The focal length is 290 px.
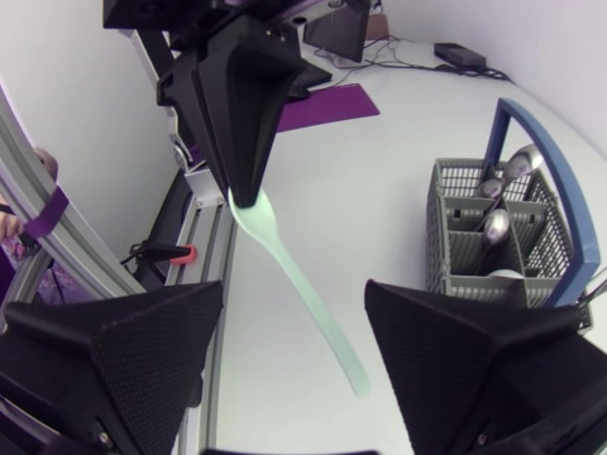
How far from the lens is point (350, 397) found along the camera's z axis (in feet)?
0.862

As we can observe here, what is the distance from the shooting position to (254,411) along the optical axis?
0.876ft

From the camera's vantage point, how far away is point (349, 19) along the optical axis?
2.552 feet

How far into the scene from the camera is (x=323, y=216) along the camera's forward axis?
452 millimetres

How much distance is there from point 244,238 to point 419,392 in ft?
1.336

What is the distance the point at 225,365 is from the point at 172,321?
28.6 centimetres

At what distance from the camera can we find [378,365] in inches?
11.02

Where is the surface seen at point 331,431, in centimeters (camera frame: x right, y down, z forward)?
(3.0, 21.0, 23.9)

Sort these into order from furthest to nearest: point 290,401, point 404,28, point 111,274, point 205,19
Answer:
point 404,28 > point 290,401 > point 111,274 > point 205,19

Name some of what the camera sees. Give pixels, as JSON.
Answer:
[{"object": "utensil", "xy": [315, 315]}]

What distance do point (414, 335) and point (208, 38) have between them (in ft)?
0.520

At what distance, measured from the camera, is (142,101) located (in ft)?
5.232

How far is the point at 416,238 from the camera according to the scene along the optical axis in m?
0.387

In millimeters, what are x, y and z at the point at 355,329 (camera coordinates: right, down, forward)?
(61, 119, 317)

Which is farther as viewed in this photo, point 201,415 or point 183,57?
point 201,415

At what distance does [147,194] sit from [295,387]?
178.1 centimetres

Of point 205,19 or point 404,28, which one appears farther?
point 404,28

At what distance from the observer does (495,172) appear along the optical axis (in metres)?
0.277
